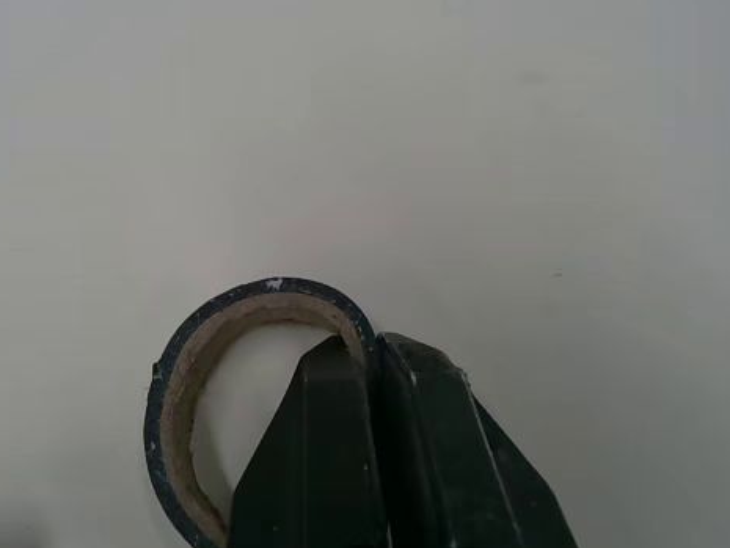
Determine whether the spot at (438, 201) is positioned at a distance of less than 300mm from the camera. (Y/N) Y
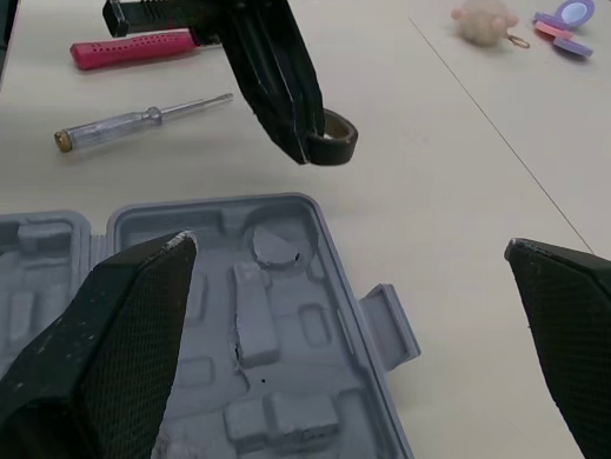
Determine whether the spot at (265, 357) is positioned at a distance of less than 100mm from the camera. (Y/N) N
